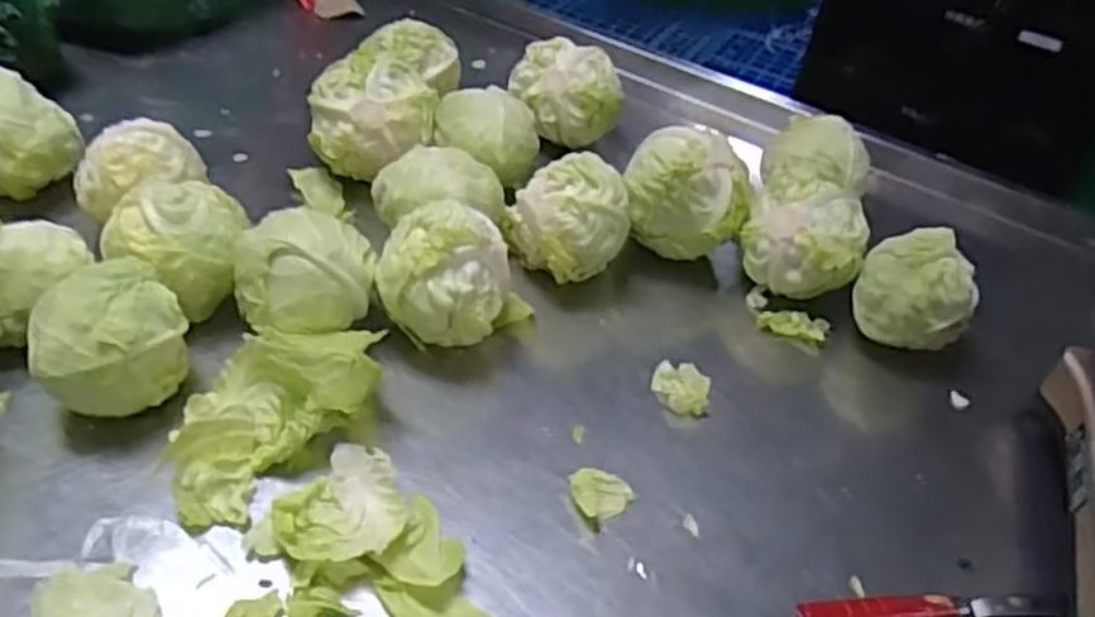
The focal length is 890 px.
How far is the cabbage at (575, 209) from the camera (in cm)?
81.7
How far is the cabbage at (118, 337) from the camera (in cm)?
67.0
